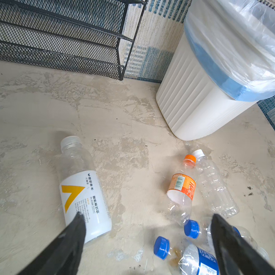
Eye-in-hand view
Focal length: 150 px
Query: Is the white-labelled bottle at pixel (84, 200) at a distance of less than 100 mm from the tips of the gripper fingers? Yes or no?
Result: No.
